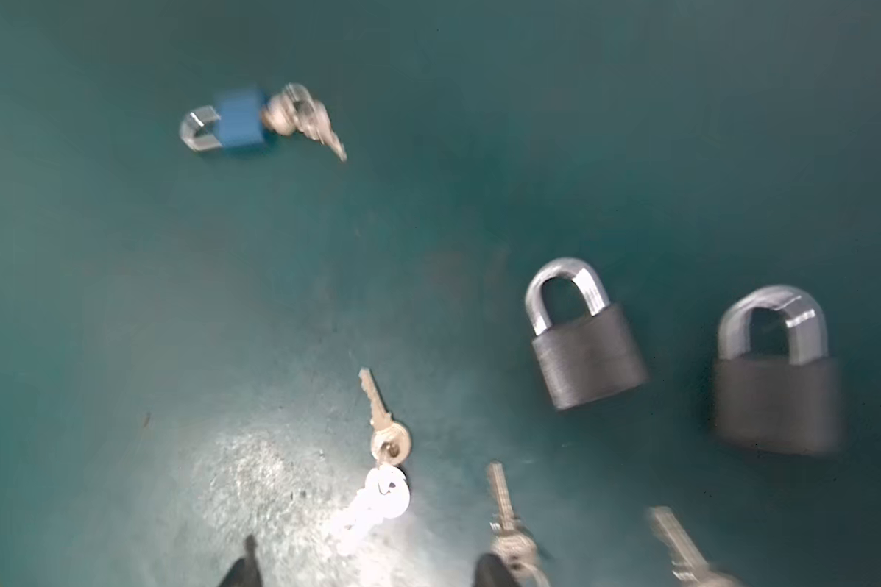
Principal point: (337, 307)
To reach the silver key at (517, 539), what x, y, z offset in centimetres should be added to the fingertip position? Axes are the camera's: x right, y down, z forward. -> [5.8, 3.5, 9.7]
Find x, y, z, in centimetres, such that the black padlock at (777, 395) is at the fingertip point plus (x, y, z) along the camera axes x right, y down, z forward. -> [13.8, -2.1, 7.3]
